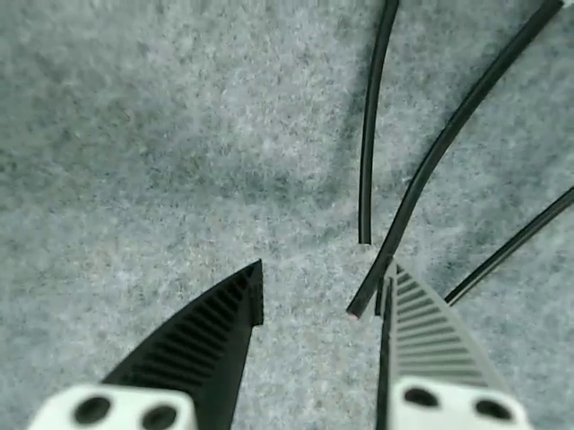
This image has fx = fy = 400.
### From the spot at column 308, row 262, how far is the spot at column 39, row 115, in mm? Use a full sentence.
The real-world distance between the spot at column 308, row 262 and the spot at column 39, row 115 is approximately 117 mm.

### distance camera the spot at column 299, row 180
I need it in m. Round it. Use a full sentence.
The spot at column 299, row 180 appears at a camera distance of 0.15 m.

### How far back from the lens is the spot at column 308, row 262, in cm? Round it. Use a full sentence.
Seen from the camera, the spot at column 308, row 262 lies at a depth of 16 cm.

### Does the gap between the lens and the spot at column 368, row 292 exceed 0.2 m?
no

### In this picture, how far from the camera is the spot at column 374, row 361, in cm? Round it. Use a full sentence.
Relative to the camera, the spot at column 374, row 361 sits at a depth of 17 cm.

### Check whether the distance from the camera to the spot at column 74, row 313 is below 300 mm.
yes

